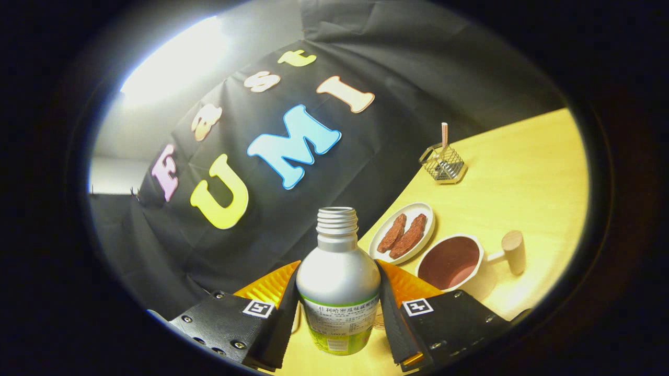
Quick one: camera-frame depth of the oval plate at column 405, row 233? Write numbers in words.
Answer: thirty-six centimetres
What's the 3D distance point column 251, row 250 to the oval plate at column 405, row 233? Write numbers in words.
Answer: sixty centimetres
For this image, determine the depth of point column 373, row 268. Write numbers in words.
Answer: eleven centimetres
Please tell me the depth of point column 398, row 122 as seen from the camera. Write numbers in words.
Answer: sixty-nine centimetres
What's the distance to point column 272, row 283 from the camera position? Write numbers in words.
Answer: ten centimetres
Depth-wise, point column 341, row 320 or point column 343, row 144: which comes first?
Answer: point column 341, row 320
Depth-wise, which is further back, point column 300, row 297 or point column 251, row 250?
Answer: point column 251, row 250
